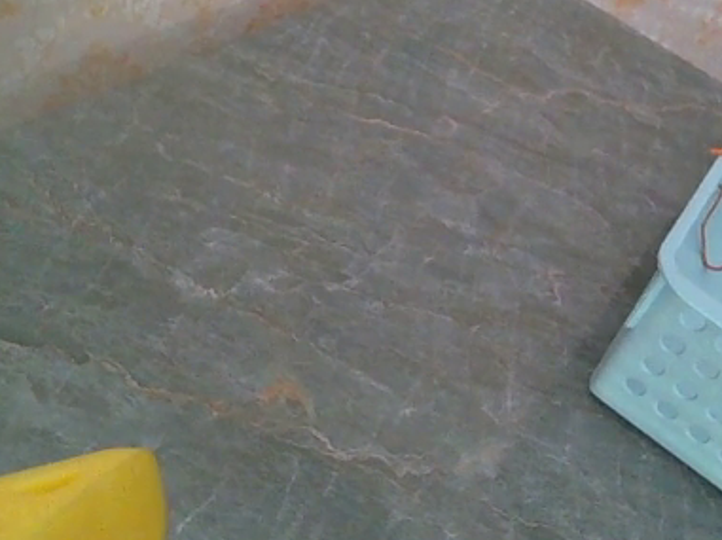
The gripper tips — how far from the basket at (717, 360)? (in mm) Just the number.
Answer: 192
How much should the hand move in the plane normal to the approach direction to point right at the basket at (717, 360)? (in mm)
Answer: right by 84, down by 97
